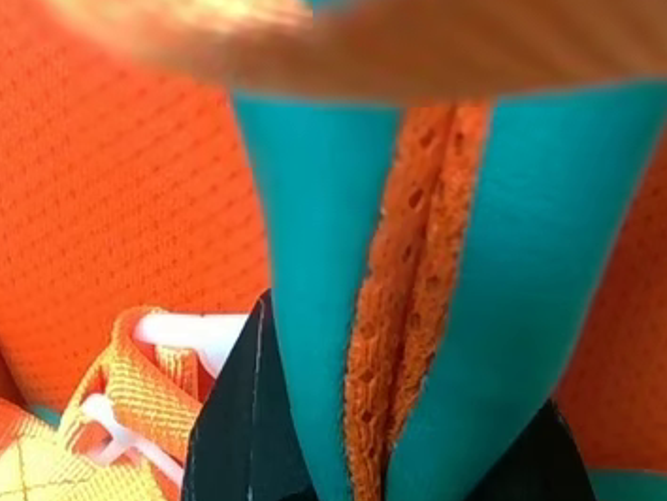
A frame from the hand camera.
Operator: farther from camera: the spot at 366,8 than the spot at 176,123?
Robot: No
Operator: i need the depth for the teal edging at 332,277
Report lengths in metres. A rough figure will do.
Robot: Approx. 0.07m
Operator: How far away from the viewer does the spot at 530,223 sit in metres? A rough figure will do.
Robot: Approx. 0.06m
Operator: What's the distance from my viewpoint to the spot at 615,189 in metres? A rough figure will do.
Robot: Approx. 0.06m
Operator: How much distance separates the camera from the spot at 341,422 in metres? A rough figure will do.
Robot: Approx. 0.07m
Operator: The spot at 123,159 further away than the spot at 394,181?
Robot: Yes
